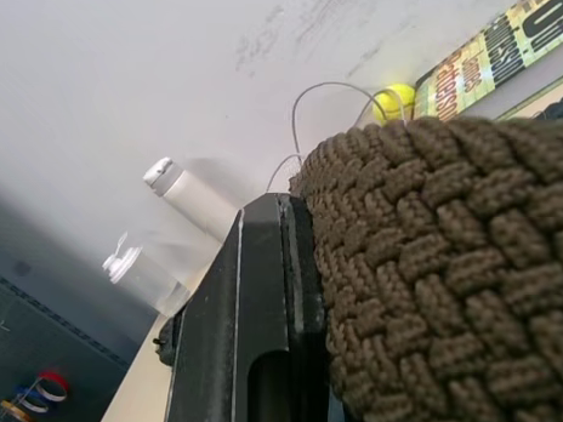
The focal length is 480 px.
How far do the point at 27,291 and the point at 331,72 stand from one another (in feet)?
3.06

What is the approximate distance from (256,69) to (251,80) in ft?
0.06

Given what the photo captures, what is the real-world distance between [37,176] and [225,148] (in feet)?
1.36

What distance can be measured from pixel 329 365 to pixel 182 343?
22 mm

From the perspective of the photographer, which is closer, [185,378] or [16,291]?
[185,378]

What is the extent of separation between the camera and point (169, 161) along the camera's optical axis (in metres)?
0.79

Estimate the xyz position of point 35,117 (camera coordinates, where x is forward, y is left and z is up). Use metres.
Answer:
(0.839, 0.441, 0.169)

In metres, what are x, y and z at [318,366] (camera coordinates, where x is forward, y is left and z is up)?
(0.062, -0.005, -0.020)

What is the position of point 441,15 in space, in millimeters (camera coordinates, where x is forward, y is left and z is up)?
(578, -200, 246)

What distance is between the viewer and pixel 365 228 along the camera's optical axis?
0.203 feet

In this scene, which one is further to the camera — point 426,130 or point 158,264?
point 158,264

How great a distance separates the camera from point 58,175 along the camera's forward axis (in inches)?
35.39

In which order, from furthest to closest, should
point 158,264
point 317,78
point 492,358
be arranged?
point 158,264
point 317,78
point 492,358

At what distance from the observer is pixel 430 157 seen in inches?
2.36

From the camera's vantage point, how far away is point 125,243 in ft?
3.13

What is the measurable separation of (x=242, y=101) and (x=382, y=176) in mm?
681

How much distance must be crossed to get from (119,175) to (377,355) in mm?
862

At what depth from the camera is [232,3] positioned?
0.64 meters

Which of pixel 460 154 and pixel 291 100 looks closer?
pixel 460 154

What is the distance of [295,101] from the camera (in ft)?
2.28

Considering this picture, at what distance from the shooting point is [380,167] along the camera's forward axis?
0.208 feet

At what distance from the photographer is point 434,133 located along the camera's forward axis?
60mm

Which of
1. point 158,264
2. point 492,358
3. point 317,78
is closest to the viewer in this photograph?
point 492,358
